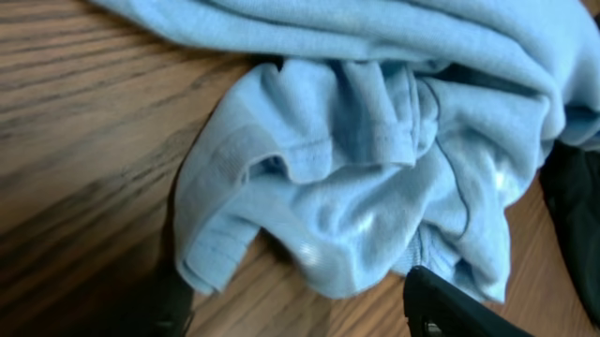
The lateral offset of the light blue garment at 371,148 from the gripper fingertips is 2.6 centimeters to the right.
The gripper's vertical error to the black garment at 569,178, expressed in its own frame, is 5.8 centimeters down.
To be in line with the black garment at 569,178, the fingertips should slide 24.9 centimeters to the right.
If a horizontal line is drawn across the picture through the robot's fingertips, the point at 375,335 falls below it.
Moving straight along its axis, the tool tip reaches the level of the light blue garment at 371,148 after 3.2 centimeters.
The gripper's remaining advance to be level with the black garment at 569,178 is 17.7 centimeters.
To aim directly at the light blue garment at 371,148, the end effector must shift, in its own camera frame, up.
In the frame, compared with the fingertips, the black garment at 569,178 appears higher.
